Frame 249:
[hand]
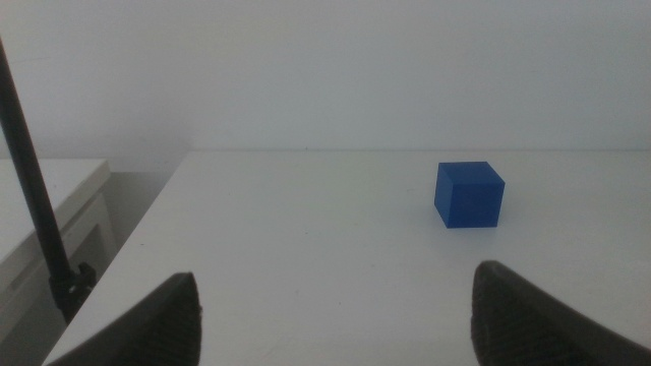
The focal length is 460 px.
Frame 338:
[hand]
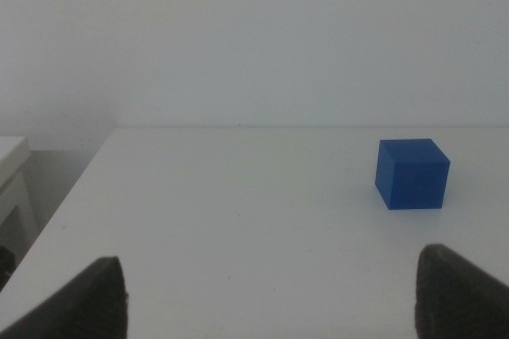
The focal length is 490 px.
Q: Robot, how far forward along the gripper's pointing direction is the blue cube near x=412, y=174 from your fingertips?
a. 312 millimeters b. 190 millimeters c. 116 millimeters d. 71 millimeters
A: a.
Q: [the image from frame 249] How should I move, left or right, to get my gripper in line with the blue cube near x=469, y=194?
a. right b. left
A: a.
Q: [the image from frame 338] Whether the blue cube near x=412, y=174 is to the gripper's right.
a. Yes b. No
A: a.
